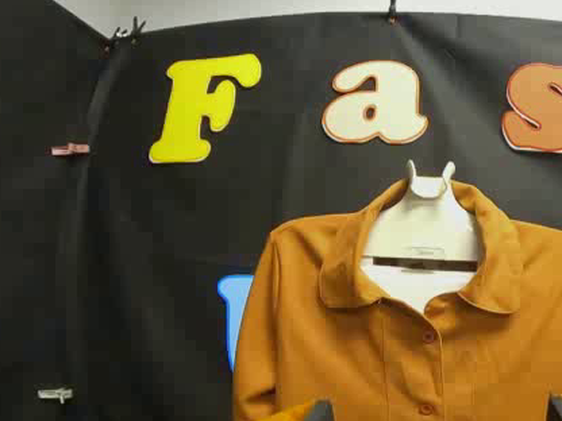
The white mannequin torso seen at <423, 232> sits 19 inches from the camera.
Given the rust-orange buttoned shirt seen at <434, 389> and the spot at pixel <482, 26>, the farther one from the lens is the spot at pixel <482, 26>.
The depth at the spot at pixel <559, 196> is 32 inches.
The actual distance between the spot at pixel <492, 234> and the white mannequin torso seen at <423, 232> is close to 3 inches.
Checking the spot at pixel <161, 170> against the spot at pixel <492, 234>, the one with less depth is the spot at pixel <492, 234>.
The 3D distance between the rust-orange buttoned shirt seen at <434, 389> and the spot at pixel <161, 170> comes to 33 inches.
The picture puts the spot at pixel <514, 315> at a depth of 16 inches.
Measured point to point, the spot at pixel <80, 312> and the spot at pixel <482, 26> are 50 inches apart.
